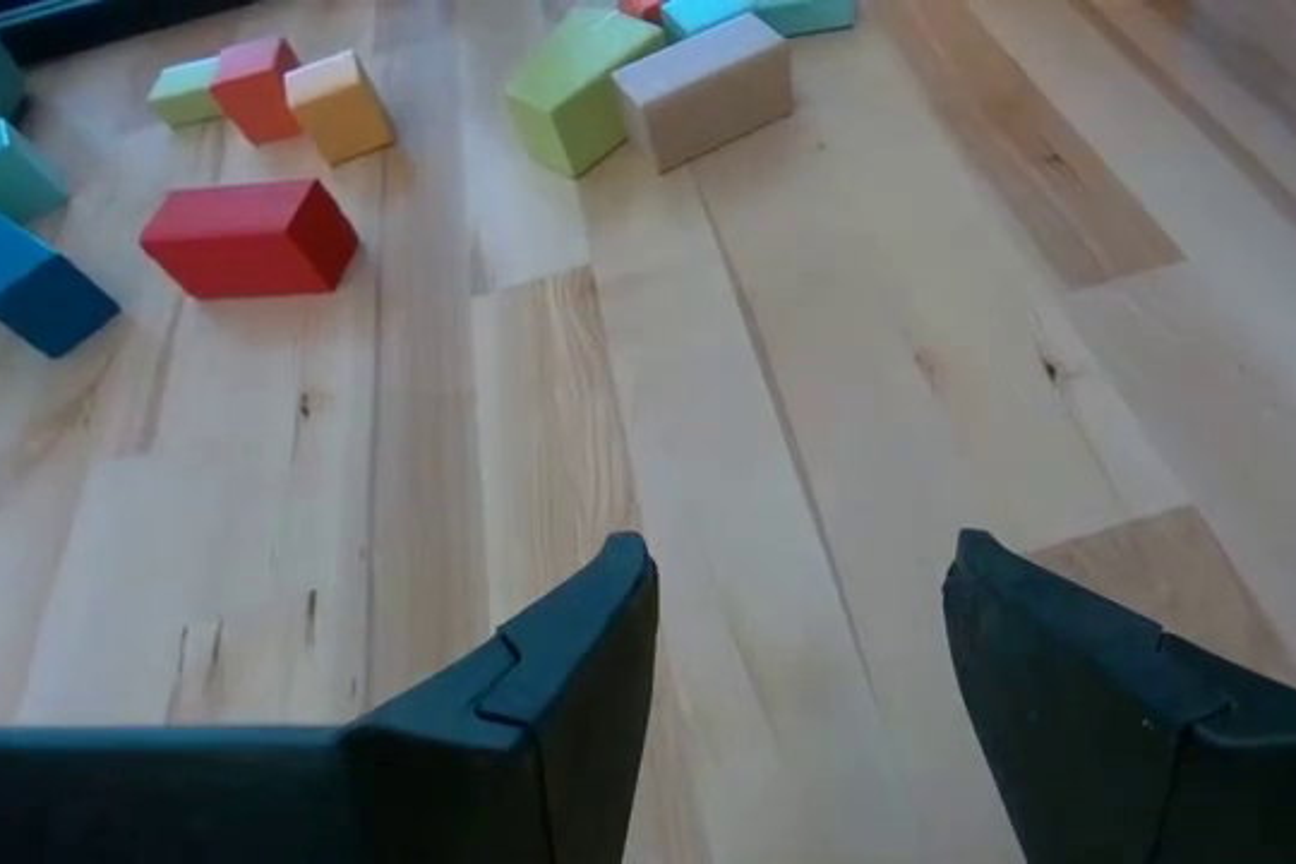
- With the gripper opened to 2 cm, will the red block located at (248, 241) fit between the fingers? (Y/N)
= N
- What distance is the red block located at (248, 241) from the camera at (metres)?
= 0.27
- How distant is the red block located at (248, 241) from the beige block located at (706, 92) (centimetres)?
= 17
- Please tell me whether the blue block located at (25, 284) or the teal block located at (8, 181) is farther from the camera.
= teal block
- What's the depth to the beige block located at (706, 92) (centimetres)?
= 28
